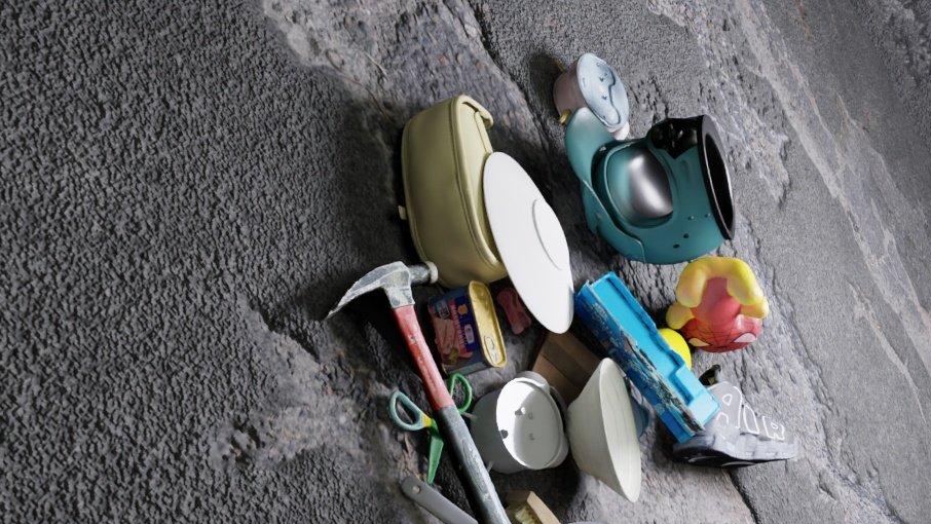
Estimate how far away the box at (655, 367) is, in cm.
124.6
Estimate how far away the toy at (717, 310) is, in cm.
140.1
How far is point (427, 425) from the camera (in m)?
1.00
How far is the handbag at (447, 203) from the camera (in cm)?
111.6
